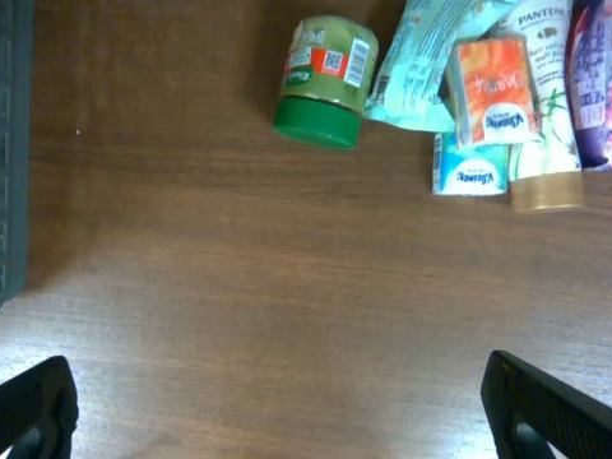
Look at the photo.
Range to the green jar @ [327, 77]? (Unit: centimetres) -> 29.7 cm, roughly.
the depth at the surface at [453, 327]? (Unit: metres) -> Close to 0.376 m.
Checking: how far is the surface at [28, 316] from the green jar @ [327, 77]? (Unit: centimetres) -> Around 35.0 cm, point to point.
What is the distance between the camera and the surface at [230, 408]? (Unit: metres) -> 0.383 m.
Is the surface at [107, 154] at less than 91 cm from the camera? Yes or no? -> yes
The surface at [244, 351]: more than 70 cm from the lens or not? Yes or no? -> no
